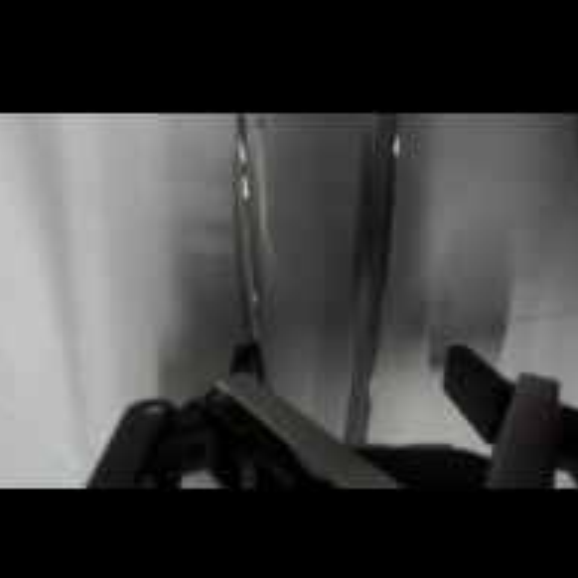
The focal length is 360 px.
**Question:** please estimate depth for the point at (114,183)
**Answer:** Approximately 14.5 centimetres.

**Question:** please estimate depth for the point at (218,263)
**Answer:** Approximately 15.2 centimetres.

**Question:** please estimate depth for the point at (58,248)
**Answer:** Approximately 14.9 centimetres.

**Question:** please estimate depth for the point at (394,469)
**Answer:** Approximately 8.2 centimetres.

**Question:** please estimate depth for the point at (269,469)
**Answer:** Approximately 8.7 centimetres.

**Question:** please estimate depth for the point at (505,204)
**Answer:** Approximately 15.3 centimetres.

